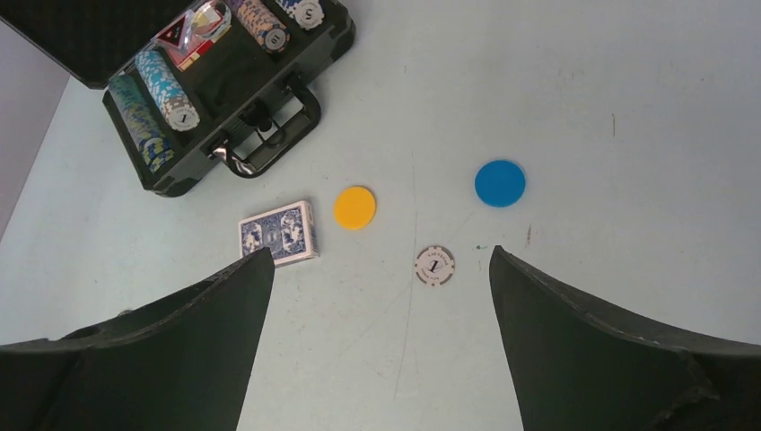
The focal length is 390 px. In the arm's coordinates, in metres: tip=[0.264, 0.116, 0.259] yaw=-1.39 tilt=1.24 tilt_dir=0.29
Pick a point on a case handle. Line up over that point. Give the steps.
Case handle: pixel (249, 166)
Where the gripper would land: (461, 313)
Gap right in the image ≈ -0.242 m
Gap up in the image ≈ 0.181 m
Image right, in the arm's axes = (cos(yaw), sin(yaw)) = (cos(-1.39), sin(-1.39)) = (0.180, -0.984)
Image up, in the arm's axes = (-sin(yaw), cos(yaw)) = (0.984, 0.180)
Move = gap right * image right + gap up * image up = -0.242 * (0.180, -0.984) + 0.181 * (0.984, 0.180) = (0.135, 0.271) m
Target = tip + move = (0.264, 0.116) + (0.135, 0.271) = (0.399, 0.387) m
Distance to move = sqrt(0.135^2 + 0.271^2) = 0.303 m
Lined up before moving (within 0.02 m)? 0.303 >= 0.02, so no
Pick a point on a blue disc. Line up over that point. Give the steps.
Blue disc: pixel (500, 179)
Where the gripper would land: (461, 313)
Gap right in the image ≈ 0.049 m
Gap up in the image ≈ 0.132 m
Image right, in the arm's axes = (cos(yaw), sin(yaw)) = (cos(-1.39), sin(-1.39)) = (0.180, -0.984)
Image up, in the arm's axes = (-sin(yaw), cos(yaw)) = (0.984, 0.180)
Move = gap right * image right + gap up * image up = 0.049 * (0.180, -0.984) + 0.132 * (0.984, 0.180) = (0.139, -0.024) m
Target = tip + move = (0.264, 0.116) + (0.139, -0.024) = (0.403, 0.092) m
Distance to move = sqrt(0.139^2 + (-0.024)^2) = 0.141 m
Lined up before moving (within 0.02 m)? 0.141 >= 0.02, so no
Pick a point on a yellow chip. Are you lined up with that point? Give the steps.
Yellow chip: pixel (353, 210)
Where the gripper would land: (461, 313)
Gap right in the image ≈ -0.113 m
Gap up in the image ≈ 0.115 m
Image right, in the arm's axes = (cos(yaw), sin(yaw)) = (cos(-1.39), sin(-1.39)) = (0.180, -0.984)
Image up, in the arm's axes = (-sin(yaw), cos(yaw)) = (0.984, 0.180)
Move = gap right * image right + gap up * image up = -0.113 * (0.180, -0.984) + 0.115 * (0.984, 0.180) = (0.093, 0.132) m
Target = tip + move = (0.264, 0.116) + (0.093, 0.132) = (0.357, 0.248) m
Distance to move = sqrt(0.093^2 + 0.132^2) = 0.161 m
Lined up (within 0.02 m)? 0.161 >= 0.02, so no
